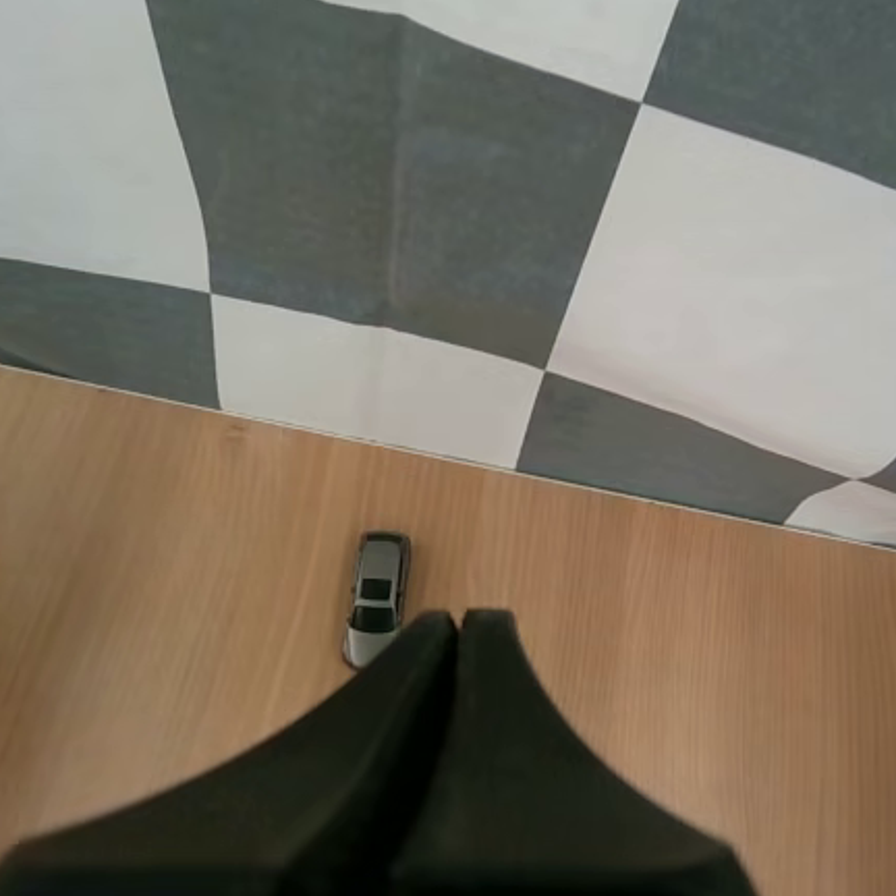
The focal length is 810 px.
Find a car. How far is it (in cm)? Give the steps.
Location: (386, 552)
Endpoints: (353, 596), (404, 605)
Size in the image = sqrt((404 - 353)^2 + (605 - 596)^2) = 52 px
Physical size: about 2.4 cm
Distance = focal length * physical size / size in the image = 810 * 2.4 / 52 = 37.4 cm
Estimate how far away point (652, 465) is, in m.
0.427
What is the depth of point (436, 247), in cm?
32.0
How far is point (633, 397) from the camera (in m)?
0.378
